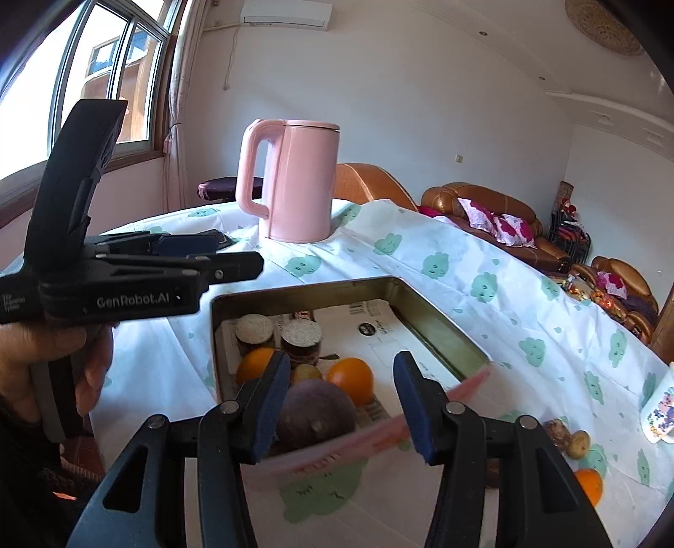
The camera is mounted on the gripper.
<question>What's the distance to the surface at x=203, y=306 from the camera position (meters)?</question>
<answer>The surface at x=203, y=306 sits about 0.252 meters away.</answer>
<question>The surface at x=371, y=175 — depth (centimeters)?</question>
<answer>That's 137.6 centimeters.</answer>
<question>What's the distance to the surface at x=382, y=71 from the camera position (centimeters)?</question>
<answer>The camera is 182.7 centimeters from the surface at x=382, y=71.</answer>
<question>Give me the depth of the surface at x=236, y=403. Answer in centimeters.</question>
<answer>7.7 centimeters from the camera.</answer>
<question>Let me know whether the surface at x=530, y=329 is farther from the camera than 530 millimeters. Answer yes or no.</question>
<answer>no</answer>
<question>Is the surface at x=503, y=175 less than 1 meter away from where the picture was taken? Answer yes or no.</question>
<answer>no</answer>
